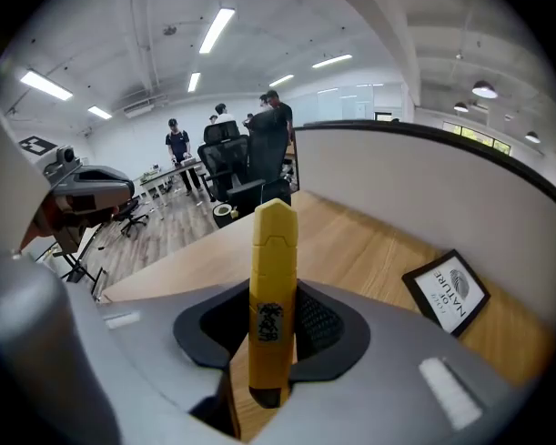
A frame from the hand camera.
Is the point at [240, 96] or the point at [201, 222] the nearer one?
The point at [201, 222].
The point at [321, 115] or the point at [264, 146], which one's closer?
The point at [264, 146].
From the point at [183, 114], how far is the point at [242, 99] (feet)?
Around 7.9 ft.
i need the depth for the point at [215, 143]
I need it in feet.
Around 3.5 ft.
nearer the camera? the point at [183, 114] or the point at [242, 99]
The point at [183, 114].
